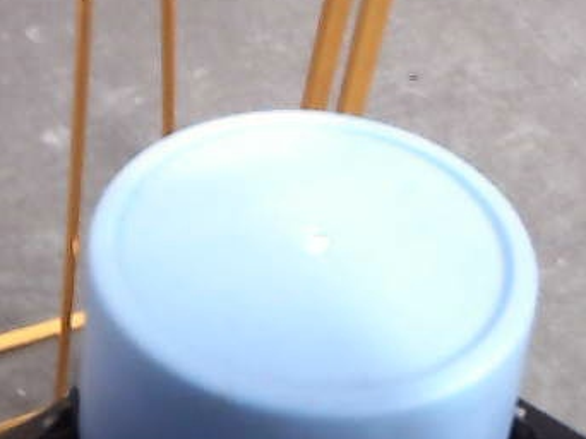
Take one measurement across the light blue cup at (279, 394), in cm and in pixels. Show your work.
True span ≈ 5.5 cm
Edges: (80, 388), (513, 403)
Span in pixels = sqrt((513 - 80)^2 + (403 - 388)^2) = 433 px
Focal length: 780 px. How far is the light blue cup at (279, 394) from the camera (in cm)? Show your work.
Distance = focal length * true span / span in pixels = 780 * 5.5 / 433 = 9.9 cm
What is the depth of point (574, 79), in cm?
45.1
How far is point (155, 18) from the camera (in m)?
0.431
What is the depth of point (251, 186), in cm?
10.2
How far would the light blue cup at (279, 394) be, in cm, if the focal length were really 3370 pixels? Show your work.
Distance = focal length * true span / span in pixels = 3370 * 5.5 / 433 = 42.8 cm
